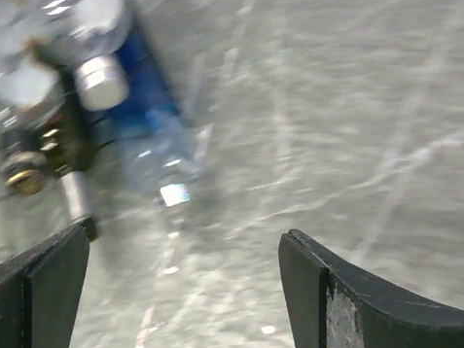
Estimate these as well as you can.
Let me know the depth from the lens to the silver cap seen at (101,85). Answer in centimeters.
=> about 33.7 cm
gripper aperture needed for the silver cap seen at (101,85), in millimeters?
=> about 42 mm
